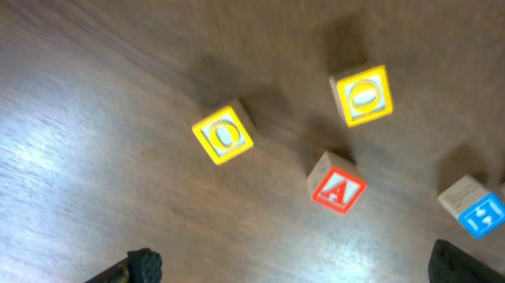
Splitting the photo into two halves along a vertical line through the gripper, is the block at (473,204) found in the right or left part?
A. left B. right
B
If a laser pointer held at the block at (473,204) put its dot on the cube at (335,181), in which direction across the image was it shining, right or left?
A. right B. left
B
